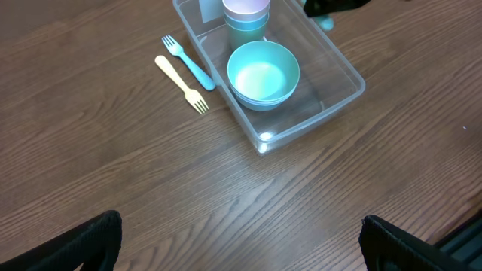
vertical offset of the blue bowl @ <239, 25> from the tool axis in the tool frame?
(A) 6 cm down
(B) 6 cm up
(B)
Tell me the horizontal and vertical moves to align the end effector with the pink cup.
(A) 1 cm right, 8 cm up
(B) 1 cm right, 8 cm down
(A)
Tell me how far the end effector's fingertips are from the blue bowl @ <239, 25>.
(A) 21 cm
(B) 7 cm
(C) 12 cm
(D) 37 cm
(D)
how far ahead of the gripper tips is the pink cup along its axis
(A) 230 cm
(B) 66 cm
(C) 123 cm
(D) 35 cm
(D)
